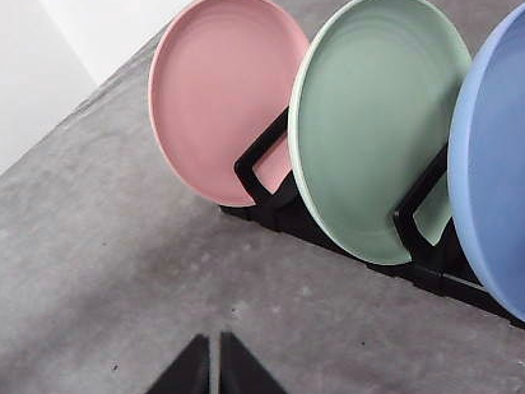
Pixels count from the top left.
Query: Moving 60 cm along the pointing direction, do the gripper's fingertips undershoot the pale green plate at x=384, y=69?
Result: No.
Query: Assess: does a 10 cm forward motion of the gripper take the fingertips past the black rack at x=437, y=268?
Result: No.
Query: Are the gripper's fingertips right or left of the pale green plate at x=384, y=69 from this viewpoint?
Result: Left.
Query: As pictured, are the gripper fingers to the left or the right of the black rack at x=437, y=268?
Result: Left.
